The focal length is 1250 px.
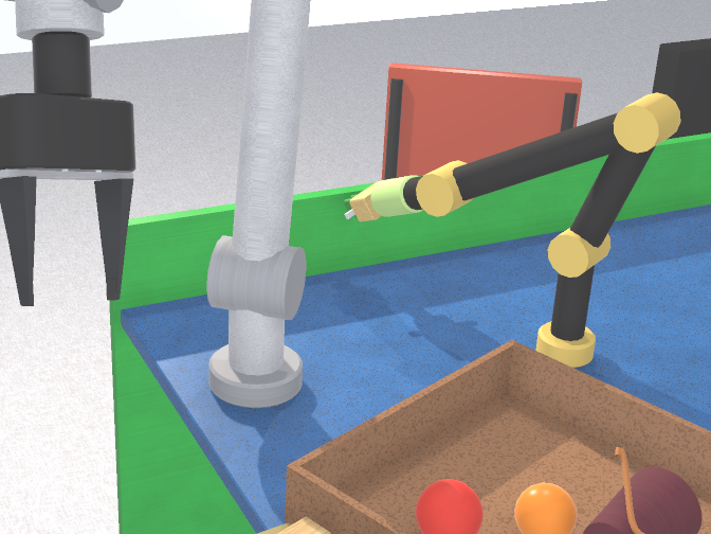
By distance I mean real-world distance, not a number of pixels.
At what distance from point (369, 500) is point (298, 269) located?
0.304 m

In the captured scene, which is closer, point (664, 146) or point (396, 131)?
point (664, 146)

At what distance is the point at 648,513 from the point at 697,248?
864 millimetres

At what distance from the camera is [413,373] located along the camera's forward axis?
1.657 m

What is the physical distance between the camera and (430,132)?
2799mm

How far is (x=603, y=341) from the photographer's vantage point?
176.0 centimetres

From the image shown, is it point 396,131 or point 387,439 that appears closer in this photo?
point 387,439

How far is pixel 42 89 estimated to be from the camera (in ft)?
3.301

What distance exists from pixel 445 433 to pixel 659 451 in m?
0.253

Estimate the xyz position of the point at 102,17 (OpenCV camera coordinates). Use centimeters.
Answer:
(-20.8, -20.5, 102.7)

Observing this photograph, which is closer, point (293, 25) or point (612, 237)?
point (293, 25)

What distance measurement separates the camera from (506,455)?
1.495 metres

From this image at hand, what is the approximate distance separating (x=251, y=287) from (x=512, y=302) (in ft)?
1.645

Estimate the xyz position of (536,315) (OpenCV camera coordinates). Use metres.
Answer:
(0.263, 0.070, 1.820)

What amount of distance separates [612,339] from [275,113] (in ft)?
2.021

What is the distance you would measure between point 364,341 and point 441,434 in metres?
0.242

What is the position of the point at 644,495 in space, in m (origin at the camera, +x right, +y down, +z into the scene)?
(0.299, 0.235, 1.297)

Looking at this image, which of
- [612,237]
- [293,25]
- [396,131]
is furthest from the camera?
[396,131]

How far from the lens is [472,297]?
1.860 metres

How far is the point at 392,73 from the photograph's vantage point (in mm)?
2749

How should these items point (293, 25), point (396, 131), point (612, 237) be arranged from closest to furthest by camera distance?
point (293, 25) < point (612, 237) < point (396, 131)

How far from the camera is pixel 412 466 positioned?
1464 millimetres

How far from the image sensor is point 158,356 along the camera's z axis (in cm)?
166.3
